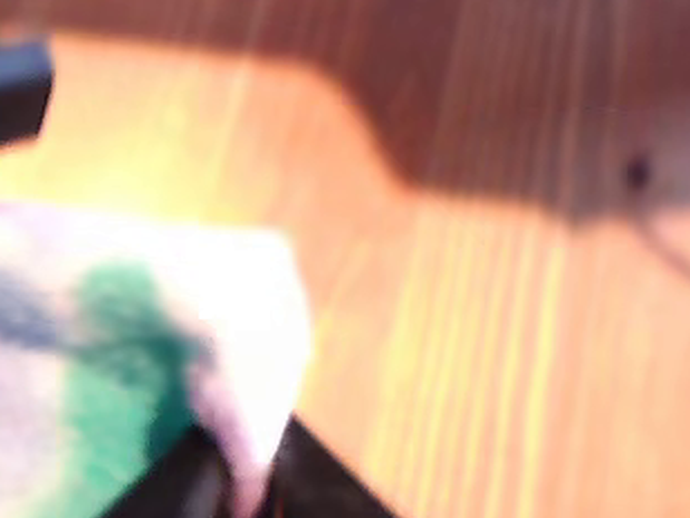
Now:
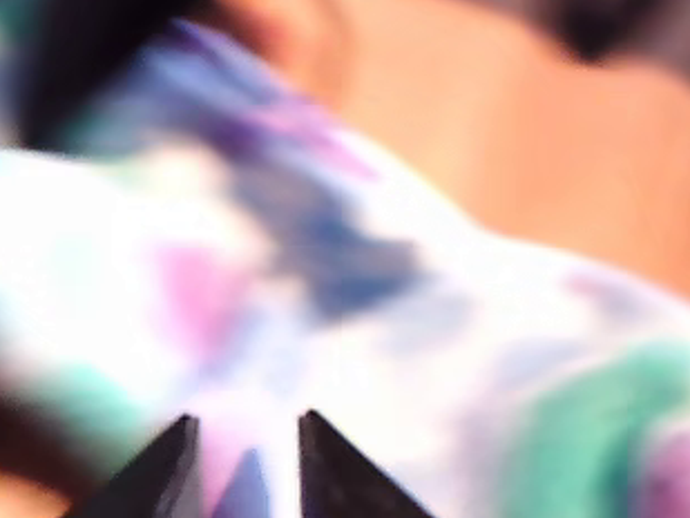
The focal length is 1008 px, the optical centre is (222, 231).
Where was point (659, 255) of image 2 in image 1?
[202, 179]
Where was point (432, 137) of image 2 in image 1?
out of view
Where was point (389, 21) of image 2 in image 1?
out of view
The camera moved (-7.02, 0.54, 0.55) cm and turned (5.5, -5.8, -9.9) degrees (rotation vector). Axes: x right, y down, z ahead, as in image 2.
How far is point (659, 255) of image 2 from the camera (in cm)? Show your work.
Same point in image 1: (202, 179)
Lens distortion: small
Without the rotation = (202, 179) rotated by (-5.5, 5.8, 9.9) degrees = (305, 282)
Disparity in x = 305 - 659 = -354 px
Pixels from centre = 305 - 222 = 83 px
Depth = (focal length * move right - pixels from centre * move ahead) / disparity = (1008 * (-7.02) - 83 * 0.55) / (-354) = (-7076.16 - 45.65) / (-354) = -7121.81 / (-354) = 20.1 cm
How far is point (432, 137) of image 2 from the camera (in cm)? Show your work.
Same point in image 1: out of view, so can't triangulate
Depth ~ 19.6 cm
